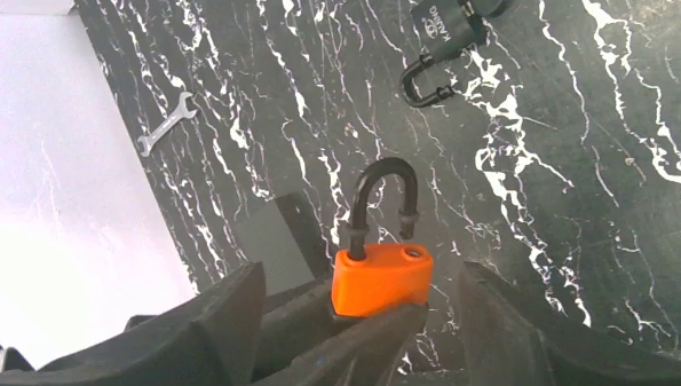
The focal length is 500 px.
how far is point column 21, row 328 from point column 223, row 290 in real life
Answer in centimeters. Answer in JSON. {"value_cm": 74.5}
how far is point column 44, row 222 from point column 387, row 218 in real life
Answer in centimeters. Answer in JSON. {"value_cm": 55.3}
how far is point column 293, row 347 from point column 126, row 369 in real life
Answer in centimeters. Answer in JSON. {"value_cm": 17.0}
What's farther from the viewpoint: point column 126, row 369 or point column 21, row 328? Answer in JSON. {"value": "point column 21, row 328"}
For point column 387, row 218 and point column 293, row 347, how much farther from the camera is the first, in centimeters? Answer in JSON. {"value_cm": 31.1}
Which one's further back, point column 102, row 315 or point column 223, row 290? Answer in JSON. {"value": "point column 102, row 315"}
Compute the depth of point column 44, row 222 in camera coordinates. Answer in centimeters. Answer in JSON. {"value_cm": 77.6}
